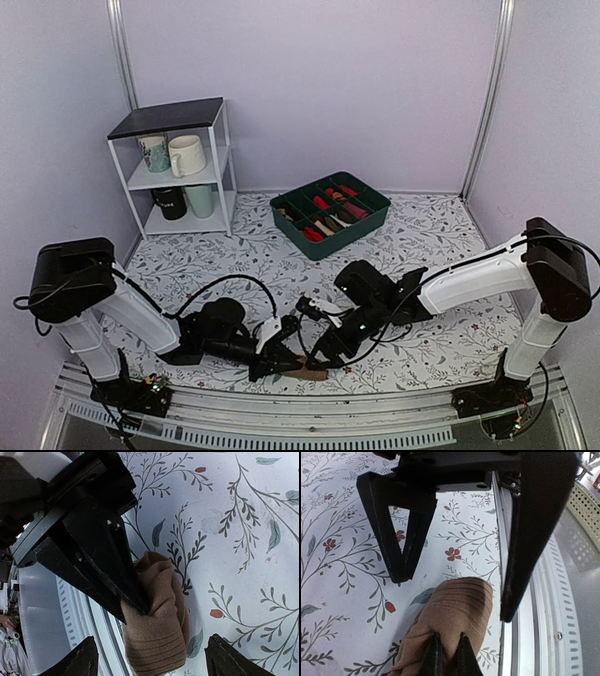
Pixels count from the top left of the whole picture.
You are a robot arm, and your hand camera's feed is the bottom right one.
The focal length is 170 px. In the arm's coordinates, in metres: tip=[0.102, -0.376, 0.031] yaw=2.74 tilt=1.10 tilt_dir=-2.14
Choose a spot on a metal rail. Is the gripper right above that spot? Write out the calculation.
Metal rail: pixel (539, 634)
Spot straight below the gripper: (449, 643)
Offset right in the picture ≈ 0.111 m
Offset up in the picture ≈ 0.008 m
Picture right, in the arm's axes = (cos(yaw), sin(yaw)) = (cos(2.74), sin(2.74)) = (-0.920, 0.391)
Picture up, in the arm's axes = (-sin(yaw), cos(yaw)) = (-0.391, -0.920)
Move = offset right × picture right + offset up × picture up = 0.111 × (-0.920, 0.391) + 0.008 × (-0.391, -0.920) = (-0.105, 0.036) m
New position = tip + move = (0.102, -0.376) + (-0.105, 0.036) = (-0.003, -0.340) m
Distance to move = √((-0.105)² + 0.036²) = 0.111 m
Lined up (within 0.02 m)? 0.111 ≥ 0.02, so no
